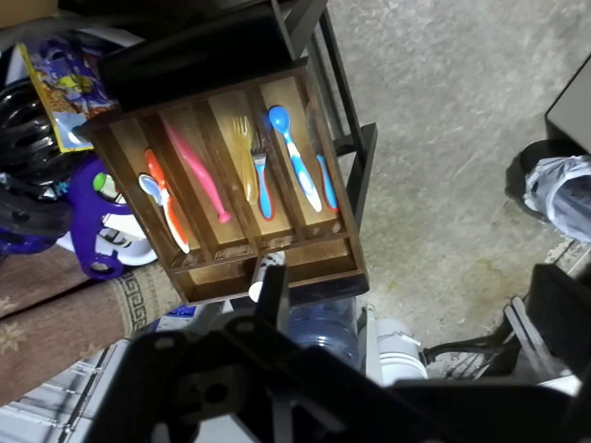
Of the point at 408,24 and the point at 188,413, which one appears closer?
the point at 188,413

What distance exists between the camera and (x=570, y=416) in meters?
0.07

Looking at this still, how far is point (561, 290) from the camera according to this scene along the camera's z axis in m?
0.13

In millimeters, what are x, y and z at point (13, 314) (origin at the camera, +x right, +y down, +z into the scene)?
(-679, 225, 1144)

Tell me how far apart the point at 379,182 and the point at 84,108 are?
0.81 m

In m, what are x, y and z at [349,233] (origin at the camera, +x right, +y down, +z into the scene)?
(0.077, 0.017, 0.631)

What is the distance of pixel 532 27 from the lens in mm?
1093

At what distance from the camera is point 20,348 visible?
1.11 meters

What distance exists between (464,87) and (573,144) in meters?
0.33

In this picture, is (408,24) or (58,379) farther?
(58,379)

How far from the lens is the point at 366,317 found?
5.259 feet

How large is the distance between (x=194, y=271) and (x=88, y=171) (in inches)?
19.00

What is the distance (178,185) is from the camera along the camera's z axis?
2.045 feet

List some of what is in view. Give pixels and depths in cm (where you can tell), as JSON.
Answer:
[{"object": "brown tray", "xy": [324, 253], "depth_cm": 69.7}, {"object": "pink utensil", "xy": [200, 172], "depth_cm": 61.6}, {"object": "blue spoon", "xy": [298, 163], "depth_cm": 59.6}, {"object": "white bottle", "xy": [260, 275]}, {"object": "yellow fork", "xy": [246, 165], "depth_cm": 60.9}]

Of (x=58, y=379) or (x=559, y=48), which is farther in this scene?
(x=58, y=379)

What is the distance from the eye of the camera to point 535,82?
116.3 cm

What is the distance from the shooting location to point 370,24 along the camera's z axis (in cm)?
113.1

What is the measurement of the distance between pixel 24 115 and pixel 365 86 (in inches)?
31.42
